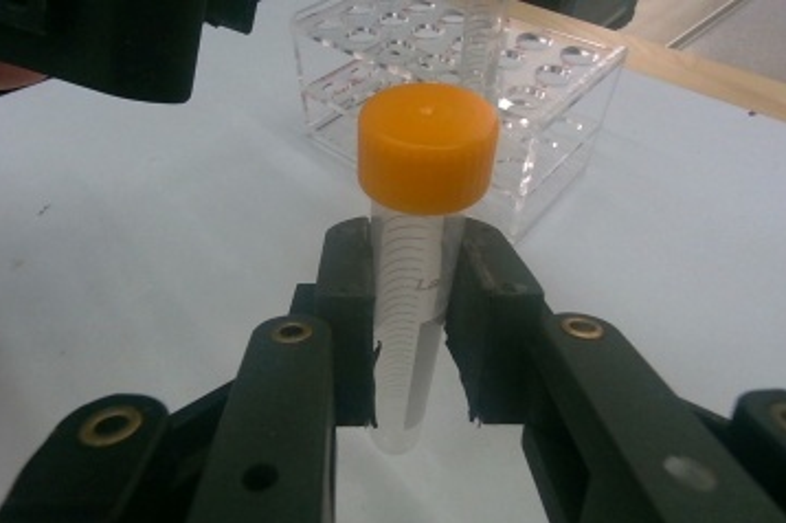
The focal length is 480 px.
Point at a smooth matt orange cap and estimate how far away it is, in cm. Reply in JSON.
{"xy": [429, 124], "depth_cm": 6.0}
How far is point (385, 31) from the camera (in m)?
0.248
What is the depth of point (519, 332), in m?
0.077
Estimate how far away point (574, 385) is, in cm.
6.2
